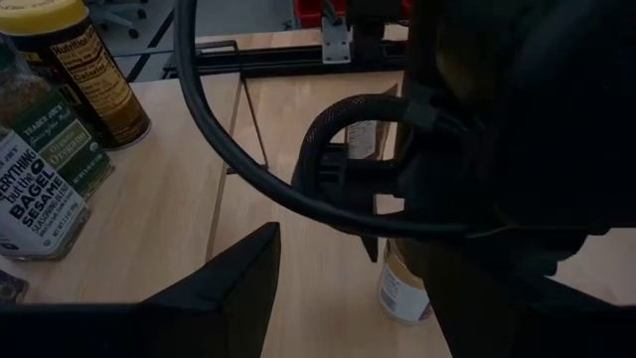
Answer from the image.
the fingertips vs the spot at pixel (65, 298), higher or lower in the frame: Higher
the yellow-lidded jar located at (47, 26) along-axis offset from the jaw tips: 5 inches
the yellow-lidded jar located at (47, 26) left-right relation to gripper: Left
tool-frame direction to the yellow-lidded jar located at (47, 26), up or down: Up
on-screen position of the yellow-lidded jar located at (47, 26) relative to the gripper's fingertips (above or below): Above
